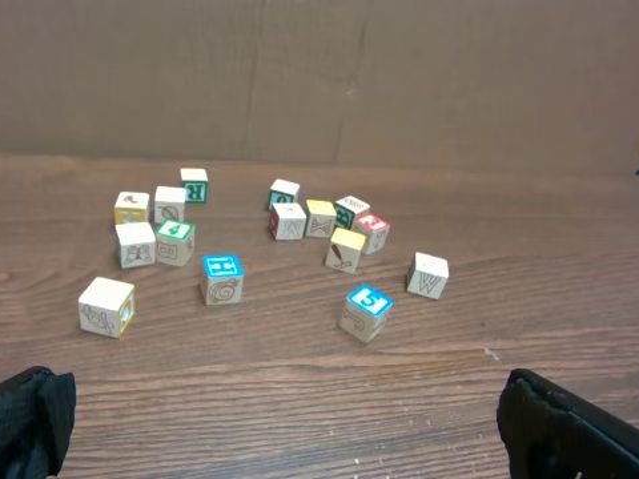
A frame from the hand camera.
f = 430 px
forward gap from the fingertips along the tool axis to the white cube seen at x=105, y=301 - 18.8cm
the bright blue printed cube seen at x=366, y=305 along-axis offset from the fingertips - 22.1cm
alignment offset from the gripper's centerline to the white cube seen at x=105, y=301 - Left: 11.7cm / down: 10.3cm
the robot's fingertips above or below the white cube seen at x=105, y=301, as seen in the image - Below
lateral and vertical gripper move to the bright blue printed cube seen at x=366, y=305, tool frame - Right: 7.9cm / down: 12.9cm
